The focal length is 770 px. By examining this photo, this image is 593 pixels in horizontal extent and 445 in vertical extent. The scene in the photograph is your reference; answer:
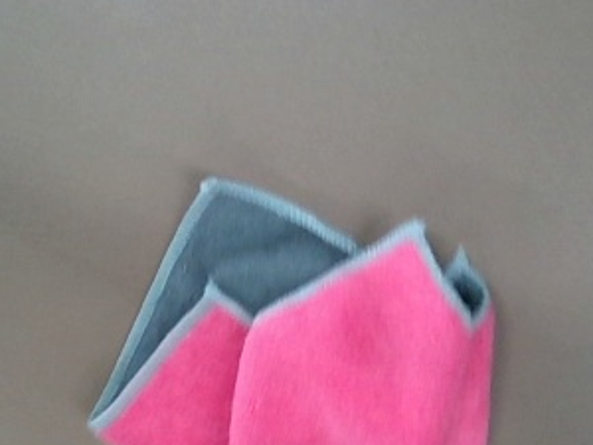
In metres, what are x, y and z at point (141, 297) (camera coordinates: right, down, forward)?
(-0.071, 0.035, 0.351)

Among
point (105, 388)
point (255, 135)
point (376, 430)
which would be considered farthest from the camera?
point (105, 388)

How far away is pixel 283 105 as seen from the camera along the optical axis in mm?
331

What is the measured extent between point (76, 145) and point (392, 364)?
0.170 m

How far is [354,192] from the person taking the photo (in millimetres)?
330

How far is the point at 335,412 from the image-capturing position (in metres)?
0.316

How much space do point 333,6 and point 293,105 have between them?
0.140 ft

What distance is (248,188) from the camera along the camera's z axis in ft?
1.078

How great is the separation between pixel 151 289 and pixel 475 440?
0.523 ft

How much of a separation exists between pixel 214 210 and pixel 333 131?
2.41 inches

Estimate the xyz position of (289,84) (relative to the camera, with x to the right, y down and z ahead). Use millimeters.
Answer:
(-3, -57, 329)

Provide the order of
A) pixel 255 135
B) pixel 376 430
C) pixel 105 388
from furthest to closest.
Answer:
pixel 105 388 > pixel 255 135 > pixel 376 430

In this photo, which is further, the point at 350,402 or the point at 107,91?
the point at 107,91

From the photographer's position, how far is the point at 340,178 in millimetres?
331

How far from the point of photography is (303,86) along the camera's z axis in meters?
0.329

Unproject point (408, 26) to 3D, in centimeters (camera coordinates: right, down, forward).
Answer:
(4.5, -7.8, 31.9)

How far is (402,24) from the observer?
0.320 metres

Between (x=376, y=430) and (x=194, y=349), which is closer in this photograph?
(x=376, y=430)

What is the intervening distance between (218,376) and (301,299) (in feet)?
0.188

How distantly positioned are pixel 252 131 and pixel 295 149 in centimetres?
2.0

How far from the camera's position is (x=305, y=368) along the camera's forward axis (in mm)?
316

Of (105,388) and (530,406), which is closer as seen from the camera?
(530,406)

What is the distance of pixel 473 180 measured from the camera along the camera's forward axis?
0.322 m
